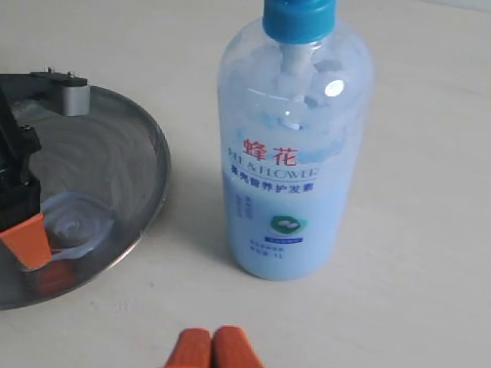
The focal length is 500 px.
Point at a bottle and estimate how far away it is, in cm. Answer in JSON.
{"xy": [296, 69], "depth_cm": 26.2}
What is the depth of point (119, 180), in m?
0.469
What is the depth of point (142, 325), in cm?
39.2
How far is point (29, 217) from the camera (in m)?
0.368
